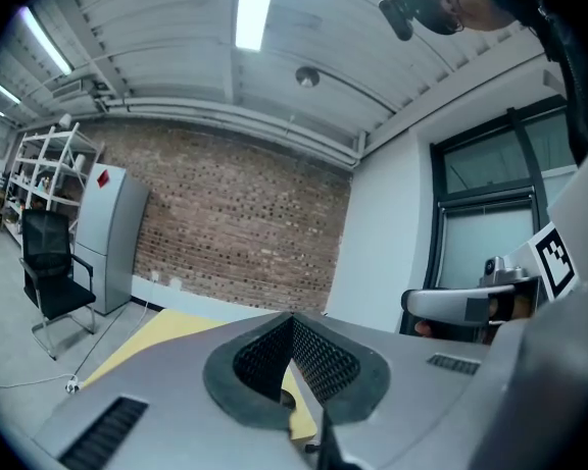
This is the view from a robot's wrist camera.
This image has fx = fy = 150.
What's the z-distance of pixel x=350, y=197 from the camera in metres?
2.18 m
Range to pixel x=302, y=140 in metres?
1.70 m
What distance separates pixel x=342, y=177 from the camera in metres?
2.18 m
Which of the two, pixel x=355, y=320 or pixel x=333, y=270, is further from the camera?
pixel x=333, y=270
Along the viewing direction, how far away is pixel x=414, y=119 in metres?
1.09 m
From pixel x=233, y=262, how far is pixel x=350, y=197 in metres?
1.84 m
